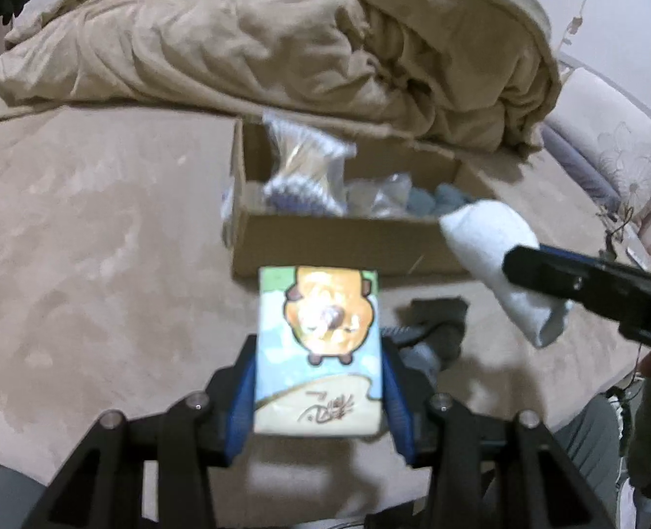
(1) Estimate how far from the lens point (x=352, y=425) is. In cm, please.
Solution: Approx. 9.3 centimeters
(2) How far into the scene is point (x=74, y=157), counting from the camera? In cm, please.
Solution: Approx. 25.2 centimeters
(3) Estimate depth: point (x=335, y=18). In cm, please.
Solution: Approx. 32.0 centimeters
(4) What distance separates point (x=412, y=351) from the camera? In cm, please.
Solution: Approx. 19.4 centimeters
(5) Point (x=140, y=301) closer than point (x=354, y=49)? Write 1 for yes and 0 for no.
Solution: 1
(6) What's the range from the camera to point (x=191, y=105)? In cm, please.
Solution: Approx. 37.5 centimeters
(7) How far is point (x=412, y=351) from point (x=335, y=18)? In cm, please.
Solution: Approx. 42.7 centimeters
(8) distance from point (x=74, y=157) to point (x=140, y=301)? In cm, please.
Solution: Approx. 25.0 centimeters
